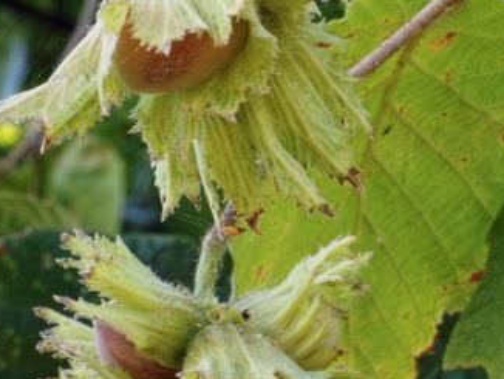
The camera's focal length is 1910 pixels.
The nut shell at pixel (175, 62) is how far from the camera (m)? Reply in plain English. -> 0.251 metres, roughly.
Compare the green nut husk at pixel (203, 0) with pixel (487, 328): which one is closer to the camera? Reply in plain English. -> The green nut husk at pixel (203, 0) is the nearer one.
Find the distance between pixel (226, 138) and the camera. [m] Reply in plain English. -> About 0.262 metres.
